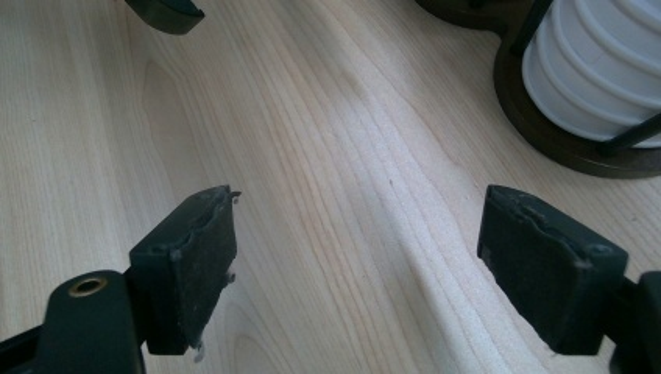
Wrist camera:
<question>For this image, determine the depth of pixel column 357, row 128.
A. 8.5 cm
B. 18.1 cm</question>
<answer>B</answer>
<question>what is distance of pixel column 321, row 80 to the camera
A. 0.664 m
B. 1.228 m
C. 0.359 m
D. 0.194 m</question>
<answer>D</answer>
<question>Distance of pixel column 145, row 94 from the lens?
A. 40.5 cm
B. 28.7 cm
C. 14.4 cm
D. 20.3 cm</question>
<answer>D</answer>
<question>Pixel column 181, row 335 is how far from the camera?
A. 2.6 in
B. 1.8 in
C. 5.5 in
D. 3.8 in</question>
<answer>A</answer>
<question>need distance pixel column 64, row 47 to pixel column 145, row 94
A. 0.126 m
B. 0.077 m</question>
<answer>B</answer>
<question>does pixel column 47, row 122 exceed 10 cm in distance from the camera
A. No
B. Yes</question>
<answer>B</answer>
